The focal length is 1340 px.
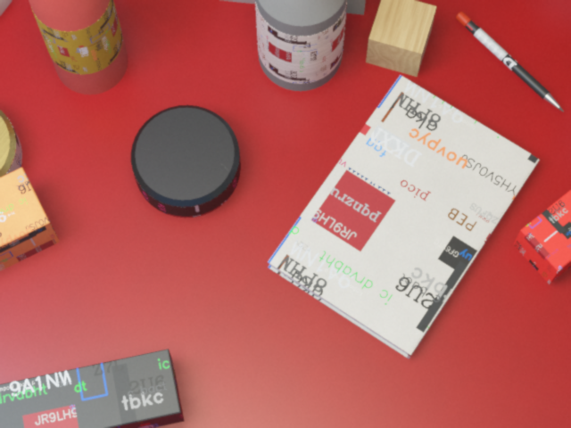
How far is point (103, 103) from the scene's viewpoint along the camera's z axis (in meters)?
1.094

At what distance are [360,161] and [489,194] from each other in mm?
104

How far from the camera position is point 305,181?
1.072 meters

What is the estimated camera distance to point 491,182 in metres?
1.055

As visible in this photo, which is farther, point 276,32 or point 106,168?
point 106,168

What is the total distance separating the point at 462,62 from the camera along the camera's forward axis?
1.105 m

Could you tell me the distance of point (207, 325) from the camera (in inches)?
40.72

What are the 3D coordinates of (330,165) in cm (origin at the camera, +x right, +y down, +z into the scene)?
(3.6, -3.9, 107.6)

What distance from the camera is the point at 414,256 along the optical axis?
3.399ft

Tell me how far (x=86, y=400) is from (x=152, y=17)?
1.093ft

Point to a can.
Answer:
(186, 160)

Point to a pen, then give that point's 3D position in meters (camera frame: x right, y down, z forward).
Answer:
(507,59), at (0.181, -0.126, 1.097)

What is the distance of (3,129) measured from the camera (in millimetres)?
1049

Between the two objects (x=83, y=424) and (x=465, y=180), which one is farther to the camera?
(x=465, y=180)

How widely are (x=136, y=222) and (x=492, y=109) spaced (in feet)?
0.990

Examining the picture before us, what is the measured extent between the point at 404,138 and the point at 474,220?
0.283 ft

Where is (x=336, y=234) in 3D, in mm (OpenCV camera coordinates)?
(40, 16, 1042)

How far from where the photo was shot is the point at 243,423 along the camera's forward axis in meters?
1.010
